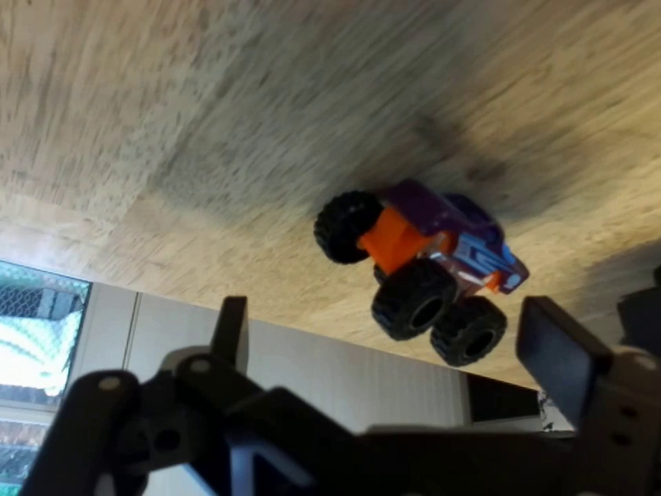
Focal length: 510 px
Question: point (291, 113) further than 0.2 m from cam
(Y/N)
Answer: N

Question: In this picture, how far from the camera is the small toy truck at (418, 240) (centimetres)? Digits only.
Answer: 16.7

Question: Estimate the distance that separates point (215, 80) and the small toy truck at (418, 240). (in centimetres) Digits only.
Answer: 8.0

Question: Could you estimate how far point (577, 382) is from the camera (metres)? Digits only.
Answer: 0.134

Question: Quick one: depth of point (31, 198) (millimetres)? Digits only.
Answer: 194

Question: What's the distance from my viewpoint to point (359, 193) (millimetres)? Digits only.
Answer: 186

